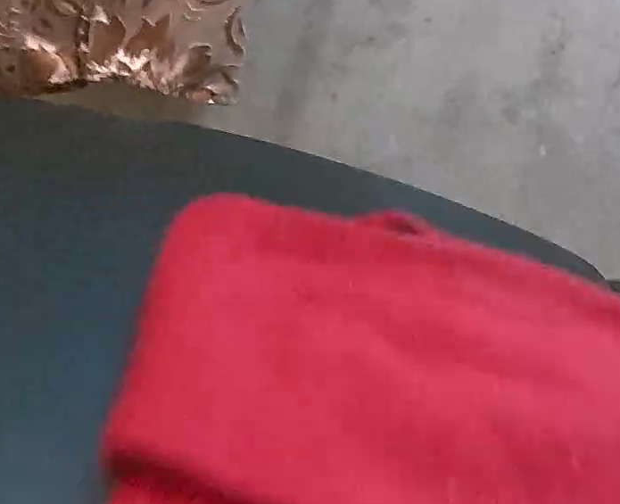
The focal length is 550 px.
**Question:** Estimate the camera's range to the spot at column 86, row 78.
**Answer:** 0.472m

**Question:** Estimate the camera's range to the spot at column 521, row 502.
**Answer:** 0.165m

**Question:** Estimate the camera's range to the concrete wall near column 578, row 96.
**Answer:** 0.553m

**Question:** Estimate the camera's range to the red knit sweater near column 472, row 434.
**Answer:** 0.185m

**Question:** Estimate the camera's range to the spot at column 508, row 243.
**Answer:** 0.410m

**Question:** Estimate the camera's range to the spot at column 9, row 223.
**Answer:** 0.301m

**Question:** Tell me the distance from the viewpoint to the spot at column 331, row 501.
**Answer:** 0.153m

